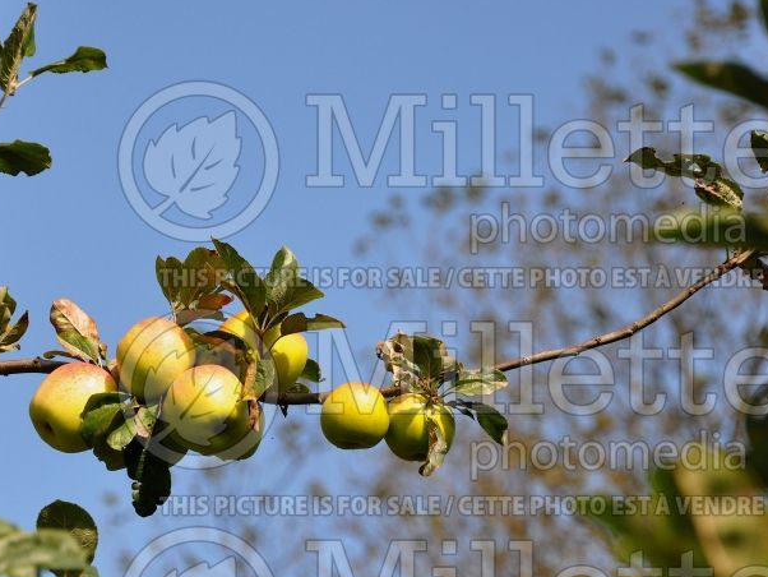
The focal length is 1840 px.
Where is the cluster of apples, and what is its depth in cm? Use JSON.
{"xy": [174, 387], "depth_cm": 176.3}
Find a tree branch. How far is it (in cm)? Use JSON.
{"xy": [314, 396], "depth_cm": 181.9}
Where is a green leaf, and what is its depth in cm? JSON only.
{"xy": [743, 84], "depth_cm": 105.0}
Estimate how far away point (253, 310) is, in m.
1.80
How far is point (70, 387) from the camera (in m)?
1.81
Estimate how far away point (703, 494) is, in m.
1.01
